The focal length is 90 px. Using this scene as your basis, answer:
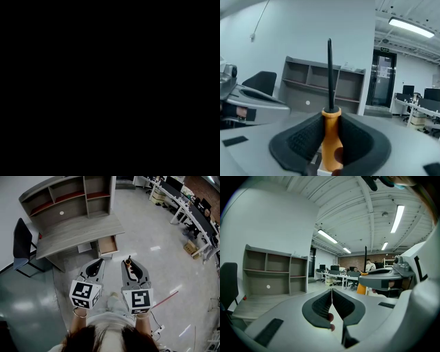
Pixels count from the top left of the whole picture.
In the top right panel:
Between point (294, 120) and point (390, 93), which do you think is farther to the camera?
point (390, 93)

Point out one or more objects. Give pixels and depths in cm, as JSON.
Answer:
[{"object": "orange screwdriver", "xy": [333, 144], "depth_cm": 11.1}]

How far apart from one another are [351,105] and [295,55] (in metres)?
0.903

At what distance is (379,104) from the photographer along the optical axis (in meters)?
3.524

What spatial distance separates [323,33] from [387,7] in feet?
5.644

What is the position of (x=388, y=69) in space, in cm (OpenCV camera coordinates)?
(248.6, -71.9, 330.6)

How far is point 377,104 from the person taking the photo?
139.19 inches

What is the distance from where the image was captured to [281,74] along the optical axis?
0.945 meters

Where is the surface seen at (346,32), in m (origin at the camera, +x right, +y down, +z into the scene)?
(0.192, -0.655, 0.907)

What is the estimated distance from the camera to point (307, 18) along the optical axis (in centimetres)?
95.9

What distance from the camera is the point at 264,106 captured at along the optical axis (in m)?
0.111

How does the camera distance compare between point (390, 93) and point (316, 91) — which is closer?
point (316, 91)

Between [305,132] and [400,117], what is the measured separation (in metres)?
4.264

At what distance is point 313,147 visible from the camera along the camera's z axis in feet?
0.299

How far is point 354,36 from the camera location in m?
0.901

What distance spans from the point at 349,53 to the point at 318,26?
53.3 cm

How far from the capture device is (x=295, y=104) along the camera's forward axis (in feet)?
3.601

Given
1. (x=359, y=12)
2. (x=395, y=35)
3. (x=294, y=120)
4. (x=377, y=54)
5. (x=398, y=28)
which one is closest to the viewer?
(x=294, y=120)
